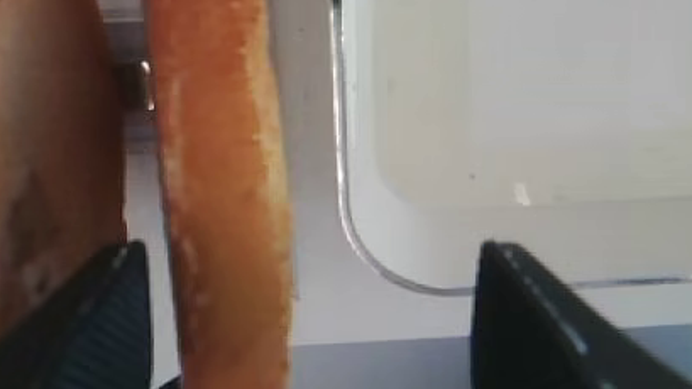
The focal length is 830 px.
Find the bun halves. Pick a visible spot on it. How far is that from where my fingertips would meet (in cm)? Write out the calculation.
Where the fingertips would meet: pixel (315, 275), depth ≈ 12.1 cm
Bun halves: pixel (215, 173), depth ≈ 11.6 cm
Ahead = object depth − fingertip depth = 11.6 − 12.1 = -0.5 cm
Right of the fingertips ≈ -1.4 cm
Down from the fingertips ≈ -1.5 cm
Total distance = √(ahead² + right² + down²) = √((-0.5)² + (-1.4)² + (-1.5)²) = 2.1 cm
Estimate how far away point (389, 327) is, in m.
0.243
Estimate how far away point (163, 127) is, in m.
0.119
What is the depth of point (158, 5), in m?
0.130
